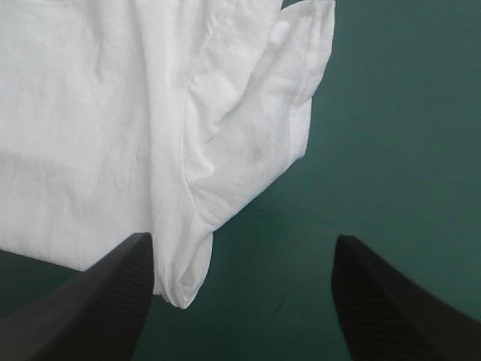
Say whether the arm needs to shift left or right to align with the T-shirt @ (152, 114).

left

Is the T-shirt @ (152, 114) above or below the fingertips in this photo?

above

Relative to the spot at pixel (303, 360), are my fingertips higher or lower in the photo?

higher

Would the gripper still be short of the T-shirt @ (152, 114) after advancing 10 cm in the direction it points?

yep

